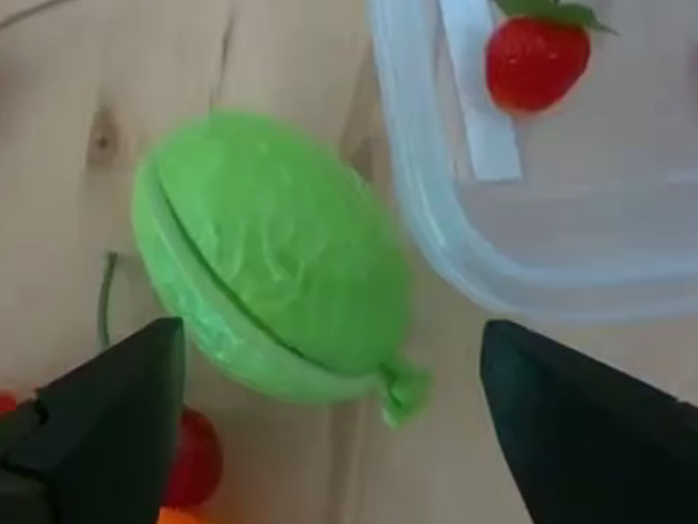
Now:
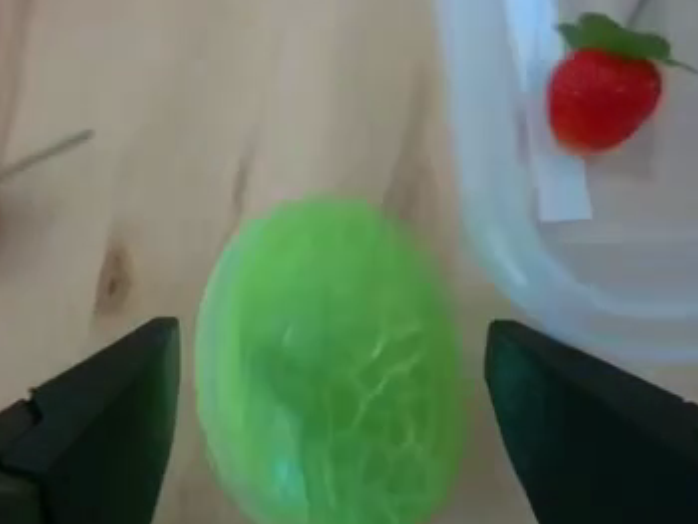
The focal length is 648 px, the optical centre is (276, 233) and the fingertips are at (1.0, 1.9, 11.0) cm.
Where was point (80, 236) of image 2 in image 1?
[67, 97]
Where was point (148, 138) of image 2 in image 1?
out of view
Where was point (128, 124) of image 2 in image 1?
out of view
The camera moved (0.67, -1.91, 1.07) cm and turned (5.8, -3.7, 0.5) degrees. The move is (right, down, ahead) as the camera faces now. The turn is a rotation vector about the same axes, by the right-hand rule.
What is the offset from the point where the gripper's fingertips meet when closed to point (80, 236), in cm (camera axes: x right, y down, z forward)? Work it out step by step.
Same point in image 1: (67, 97)
Lens distortion: small
Without the rotation = (67, 97) rotated by (-5.8, 3.7, -0.5) degrees = (114, 168)
Shift in y = 168 - 236 = -68 px
Pixels from centre = 168 - 233 = -65 px
Depth = (focal length * move down - pixels from centre * move ahead) / shift = (648 * (-1.91) - (-65) * 1.07) / (-68) = (-1237.68 - (-69.55)) / (-68) = -1168.13 / (-68) = 17.2 cm
Right of the camera = (x - centre x) * depth / focal length = (80 - 276) * 17.2 / 648 = -5.2 cm
Down from the camera = (y - centre y) * depth / focal length = (236 - 233) * 17.2 / 648 = 0.1 cm
Offset = (right, down, depth) - fingertips = (-5.2, 0.1, 17.2) - (1.0, 1.9, 11.0) = (-6.2, -1.8, 6.2) cm
Between the fingers? no
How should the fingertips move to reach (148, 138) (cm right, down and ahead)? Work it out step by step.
Same point in image 1: out of view, so can't triangulate
Depth by eye ~ 16.7 cm
Right of the camera = (x - centre x) * depth / focal length = (148 - 276) * 16.7 / 648 = -3.3 cm
Down from the camera = (y - centre y) * depth / focal length = (138 - 233) * 16.7 / 648 = -2.4 cm
Offset = (right, down, depth) - fingertips = (-3.3, -2.4, 16.7) - (1.0, 1.9, 11.0) = (-4.3, -4.3, 5.7) cm
Between the fingers? no
